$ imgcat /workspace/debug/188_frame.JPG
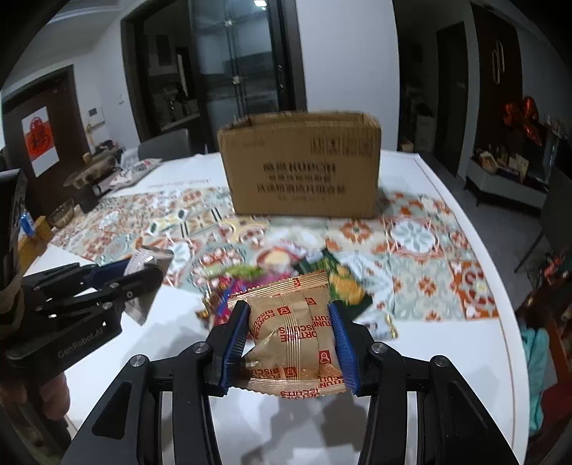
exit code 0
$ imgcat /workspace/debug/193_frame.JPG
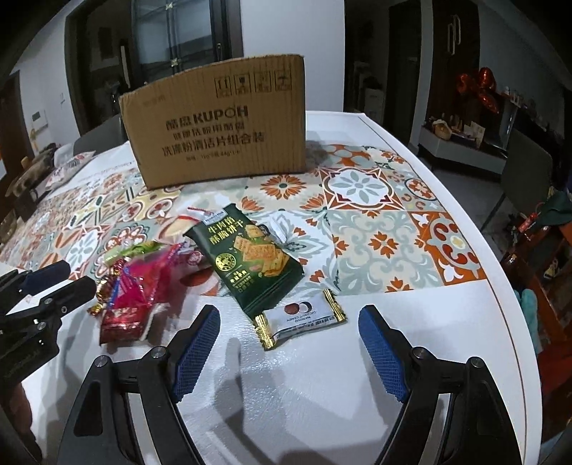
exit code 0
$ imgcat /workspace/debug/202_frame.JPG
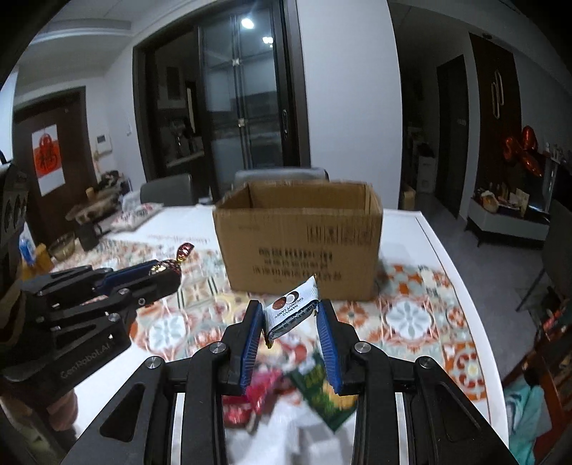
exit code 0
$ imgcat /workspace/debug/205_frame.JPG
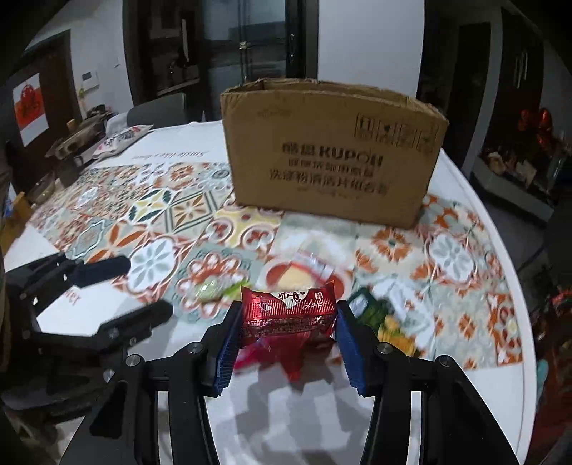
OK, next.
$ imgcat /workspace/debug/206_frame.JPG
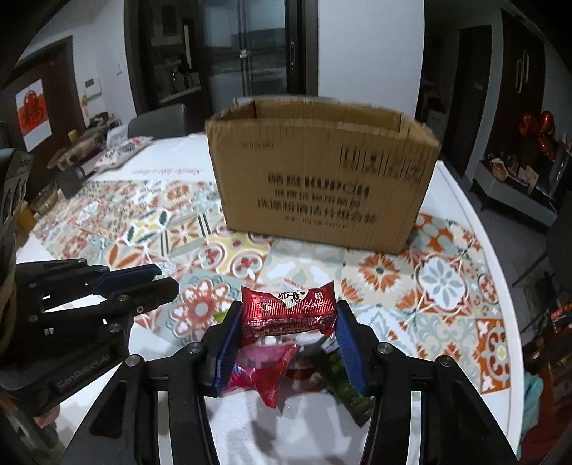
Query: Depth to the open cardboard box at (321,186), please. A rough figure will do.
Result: 8 inches
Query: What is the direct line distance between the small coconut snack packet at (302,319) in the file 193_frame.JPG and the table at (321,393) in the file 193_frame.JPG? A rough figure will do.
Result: 2 inches
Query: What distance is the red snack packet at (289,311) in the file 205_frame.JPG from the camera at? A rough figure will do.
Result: 4 inches
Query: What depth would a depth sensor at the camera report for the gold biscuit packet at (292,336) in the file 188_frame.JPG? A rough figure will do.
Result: 4 inches
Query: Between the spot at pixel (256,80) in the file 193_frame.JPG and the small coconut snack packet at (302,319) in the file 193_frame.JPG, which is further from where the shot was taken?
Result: The spot at pixel (256,80) in the file 193_frame.JPG
